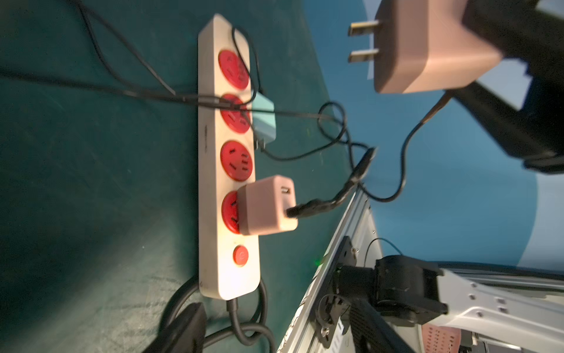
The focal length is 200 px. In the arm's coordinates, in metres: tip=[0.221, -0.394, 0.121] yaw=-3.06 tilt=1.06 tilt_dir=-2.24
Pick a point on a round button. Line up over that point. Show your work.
Round button: at (239, 253)
Going straight down, the gripper lands at: (177, 274)
Error right in the picture ~ 0.033 m
Error up in the picture ~ 0.014 m
Picture right, in the arm's axes = (cos(yaw), sin(yaw)) = (cos(-3.06), sin(-3.06)) = (-0.997, -0.082)
Picture up, in the arm's axes = (-sin(yaw), cos(yaw)) = (0.082, -0.997)
Move = error right * picture right + error up * picture up = 0.033 * (-0.997, -0.082) + 0.014 * (0.082, -0.997) = (-0.032, -0.017) m
Target = tip + move = (0.221, -0.394) + (-0.032, -0.017) = (0.189, -0.411) m
Distance to move = sqrt((-0.032)**2 + (-0.017)**2) = 0.036 m
Lined up before the move (within 0.02 m)? 0.036 >= 0.02, so no
